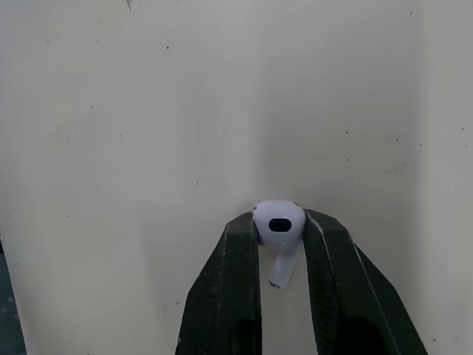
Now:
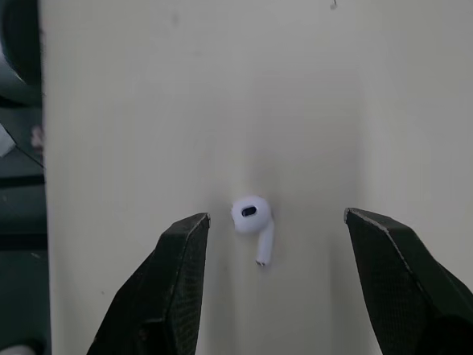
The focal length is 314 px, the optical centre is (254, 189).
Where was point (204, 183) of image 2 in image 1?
[204, 214]
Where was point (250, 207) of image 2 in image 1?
moved
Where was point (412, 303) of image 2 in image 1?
on the gripper
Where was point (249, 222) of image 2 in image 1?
moved
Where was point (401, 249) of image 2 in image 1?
on the gripper
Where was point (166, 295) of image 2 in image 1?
on the gripper
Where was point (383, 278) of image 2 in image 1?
on the gripper
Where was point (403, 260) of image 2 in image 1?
on the gripper
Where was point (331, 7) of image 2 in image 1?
out of view
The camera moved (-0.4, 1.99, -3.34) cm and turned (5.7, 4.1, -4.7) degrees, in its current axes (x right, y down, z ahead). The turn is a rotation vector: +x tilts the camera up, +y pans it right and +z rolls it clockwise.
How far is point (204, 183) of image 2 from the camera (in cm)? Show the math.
In image 1: (204, 214)
Lens distortion: small
With the camera's turn undone = (204, 214) rotated by (-5.7, -4.1, 4.7) degrees = (177, 241)
Parallax in y = 241 - 183 = 58 px
Pixels from centre = 241 - 189 = 52 px
Depth = (focal length × move down - pixels from centre × move ahead) / parallax = (314 × 1.99 - 52 × (-3.34)) / 58 = (624.86 - (-173.68)) / 58 = 798.54 / 58 = 13.8 cm
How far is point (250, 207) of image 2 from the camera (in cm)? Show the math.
In image 1: it moved, so can't triangulate
Depth by eye ≈ 13.8 cm
